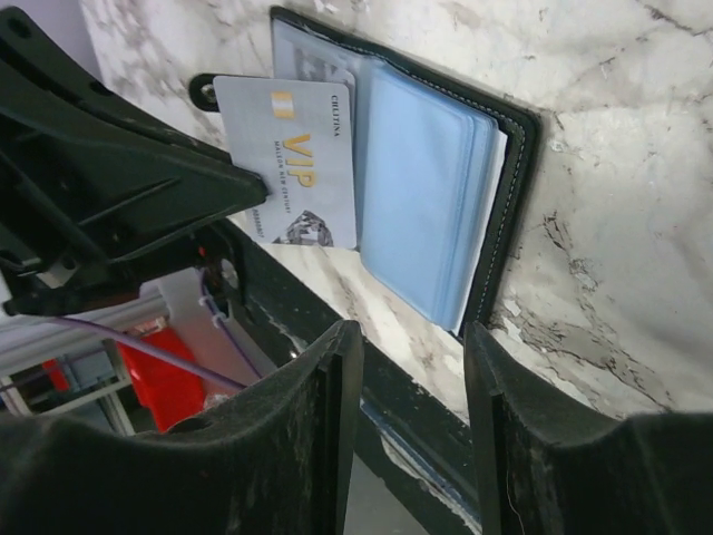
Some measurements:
<question>From this photo, how wide is the white VIP credit card at pixel x=285, y=116 (metres)? Return JSON.</question>
<answer>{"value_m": 0.052}</answer>
<question>The white VIP credit card at pixel x=285, y=116 is how far from the camera (metres)? Return JSON.</question>
<answer>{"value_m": 0.201}</answer>
<question>Say the depth of the card holder at pixel x=447, y=142. (in metres) Return JSON.</question>
<answer>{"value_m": 0.172}</answer>
